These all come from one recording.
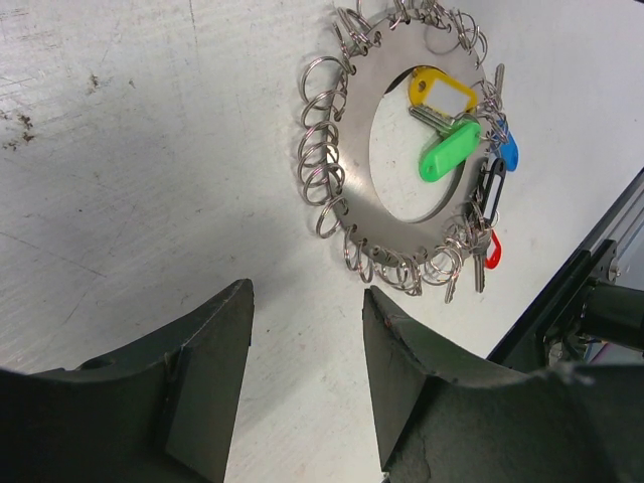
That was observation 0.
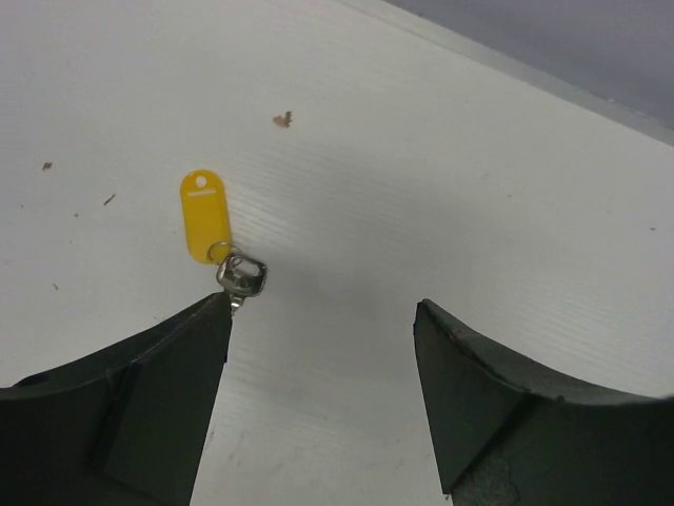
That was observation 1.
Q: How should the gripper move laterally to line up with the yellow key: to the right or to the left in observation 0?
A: right
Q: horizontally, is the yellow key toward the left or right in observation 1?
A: left
